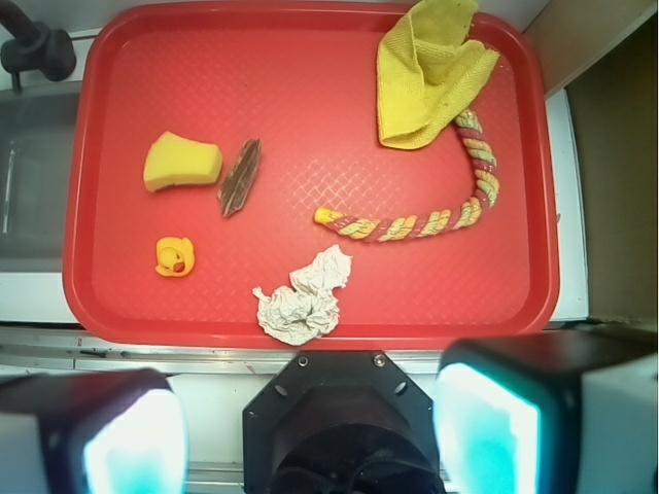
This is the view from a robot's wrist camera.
Not the pixel distance, the real one: how far is the duck at pixel (176, 256) from the tray at pixel (309, 124)?
160 mm
Estimate the distance between the camera and the duck at pixel (176, 256).
274 mm
Find the depth of the tray at pixel (309, 124).
296 mm
If I drew a straight line from the spot at pixel (317, 23) to the spot at pixel (295, 293), how long would it be?
243 mm
